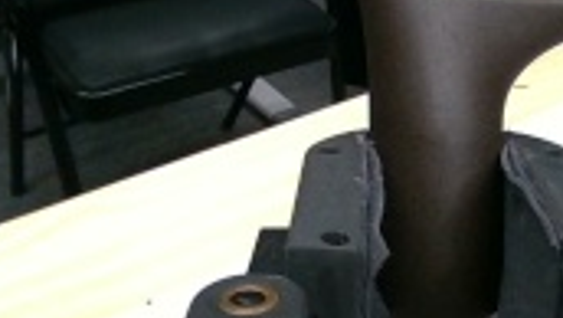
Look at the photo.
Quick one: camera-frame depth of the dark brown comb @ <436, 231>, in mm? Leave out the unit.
99
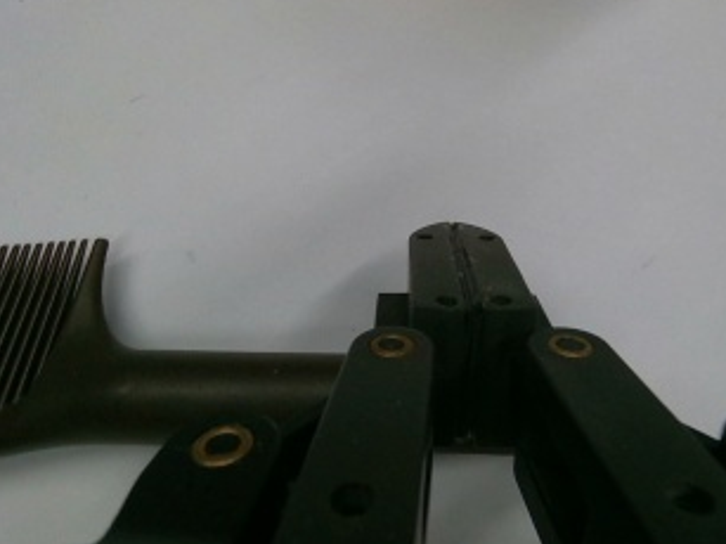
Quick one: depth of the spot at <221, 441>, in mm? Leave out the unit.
62
